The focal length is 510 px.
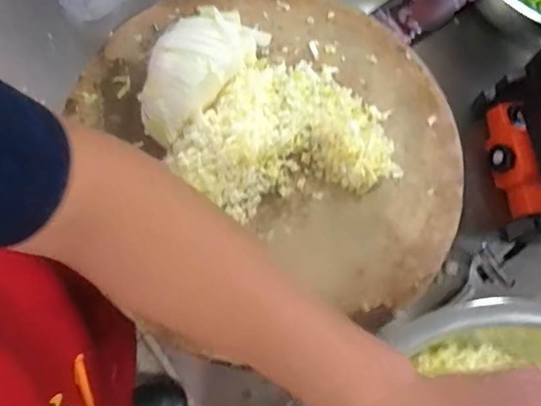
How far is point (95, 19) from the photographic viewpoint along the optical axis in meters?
0.711

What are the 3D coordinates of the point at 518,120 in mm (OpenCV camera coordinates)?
(299, -104, 643)

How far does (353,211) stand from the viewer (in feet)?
1.890

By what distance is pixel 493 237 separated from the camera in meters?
0.659

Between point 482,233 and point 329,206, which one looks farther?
point 482,233

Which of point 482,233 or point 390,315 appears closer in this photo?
point 390,315

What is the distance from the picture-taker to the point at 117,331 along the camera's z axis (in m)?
0.738

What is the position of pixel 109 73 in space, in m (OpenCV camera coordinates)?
(-0.200, -0.161, 0.602)

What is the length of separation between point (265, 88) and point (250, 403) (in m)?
0.349

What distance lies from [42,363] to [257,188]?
0.279 meters

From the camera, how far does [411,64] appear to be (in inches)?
24.81

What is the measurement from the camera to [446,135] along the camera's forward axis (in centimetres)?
61.2

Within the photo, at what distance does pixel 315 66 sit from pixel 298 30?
0.055 meters

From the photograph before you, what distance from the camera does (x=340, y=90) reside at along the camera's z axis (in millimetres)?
608

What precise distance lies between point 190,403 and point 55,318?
2.972 ft

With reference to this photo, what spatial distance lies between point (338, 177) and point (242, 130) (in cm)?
12.0

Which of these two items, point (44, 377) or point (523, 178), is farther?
point (523, 178)

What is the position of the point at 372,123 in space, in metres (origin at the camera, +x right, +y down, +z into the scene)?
(0.116, -0.093, 0.590)

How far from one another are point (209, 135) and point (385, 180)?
204 millimetres

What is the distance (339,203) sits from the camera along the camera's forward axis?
0.578 m

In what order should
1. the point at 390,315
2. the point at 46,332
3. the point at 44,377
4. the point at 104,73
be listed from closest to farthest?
1. the point at 44,377
2. the point at 46,332
3. the point at 390,315
4. the point at 104,73

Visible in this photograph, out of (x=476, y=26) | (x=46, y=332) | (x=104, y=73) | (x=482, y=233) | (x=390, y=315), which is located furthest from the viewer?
(x=476, y=26)

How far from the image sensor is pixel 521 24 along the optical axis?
721 mm
